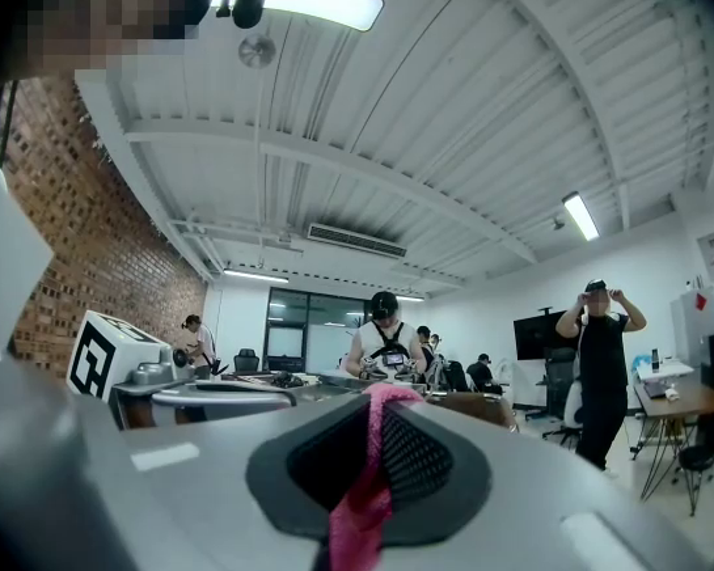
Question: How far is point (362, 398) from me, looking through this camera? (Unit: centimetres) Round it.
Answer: 10 cm

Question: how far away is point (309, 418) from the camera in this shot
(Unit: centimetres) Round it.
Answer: 7 cm

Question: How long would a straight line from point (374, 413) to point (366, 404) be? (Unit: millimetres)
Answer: 8 mm

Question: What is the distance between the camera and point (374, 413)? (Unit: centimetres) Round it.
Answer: 10 cm

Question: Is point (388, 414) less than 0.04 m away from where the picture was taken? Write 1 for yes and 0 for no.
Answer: 0

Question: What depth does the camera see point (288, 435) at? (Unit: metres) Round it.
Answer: 0.06 m

